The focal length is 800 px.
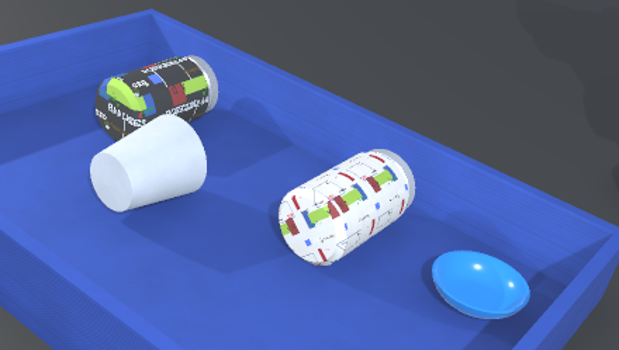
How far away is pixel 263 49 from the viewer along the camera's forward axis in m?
1.120

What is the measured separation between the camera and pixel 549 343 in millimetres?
598

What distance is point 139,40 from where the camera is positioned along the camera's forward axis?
96.8 centimetres

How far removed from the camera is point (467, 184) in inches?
30.63

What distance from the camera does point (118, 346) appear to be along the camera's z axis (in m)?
0.519

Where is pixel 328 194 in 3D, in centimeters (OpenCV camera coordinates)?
(1.6, 1.7, 67.9)

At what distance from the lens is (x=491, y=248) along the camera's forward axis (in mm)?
783

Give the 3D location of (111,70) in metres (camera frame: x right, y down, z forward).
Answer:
(-0.236, -0.124, 0.951)

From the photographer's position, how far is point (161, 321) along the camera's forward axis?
616 millimetres

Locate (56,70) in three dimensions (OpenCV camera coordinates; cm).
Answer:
(-28.0, -11.6, 88.2)

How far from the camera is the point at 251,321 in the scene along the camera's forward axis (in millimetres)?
634

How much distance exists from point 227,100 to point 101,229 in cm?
28.4

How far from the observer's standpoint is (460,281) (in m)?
0.721
